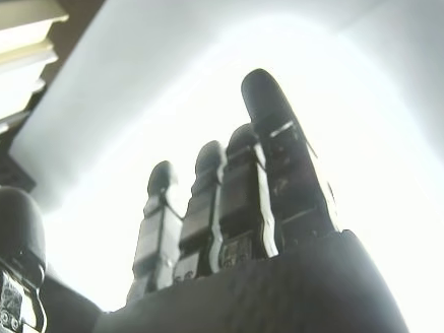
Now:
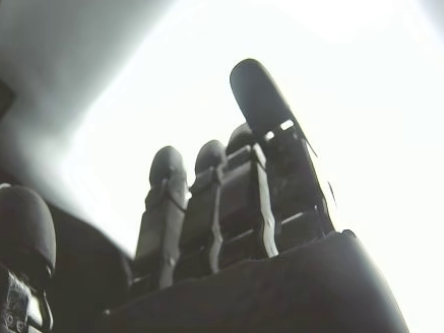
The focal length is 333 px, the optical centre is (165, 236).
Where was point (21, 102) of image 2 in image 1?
[42, 192]
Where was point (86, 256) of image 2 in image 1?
[84, 332]
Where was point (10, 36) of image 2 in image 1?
[40, 141]
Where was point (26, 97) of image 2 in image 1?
[47, 189]
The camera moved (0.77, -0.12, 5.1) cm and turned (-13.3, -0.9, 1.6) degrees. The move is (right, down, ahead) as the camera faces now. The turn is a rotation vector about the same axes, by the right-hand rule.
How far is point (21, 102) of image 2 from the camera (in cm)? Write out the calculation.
In image 1: (42, 192)
Lens distortion: small
Without the rotation = (42, 192) rotated by (13.3, 0.9, -1.6) degrees = (39, 114)
Parallax in x = 39 - 21 = 18 px
Pixels from centre = 39 - 165 = -126 px
Depth = (focal length * move right - pixels from centre * move ahead) / parallax = (333 * 0.77 - (-126) * 5.1) / 18 = (256.41 - (-642.6)) / 18 = 899.01 / 18 = 49.9 cm
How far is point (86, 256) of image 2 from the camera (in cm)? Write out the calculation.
In image 1: (84, 332)
Lens distortion: small
Without the rotation = (84, 332) rotated by (13.3, 0.9, -1.6) degrees = (94, 254)
Parallax in x = 94 - 86 = 8 px, too small to triangulate
Depth ≈ 75.3 cm
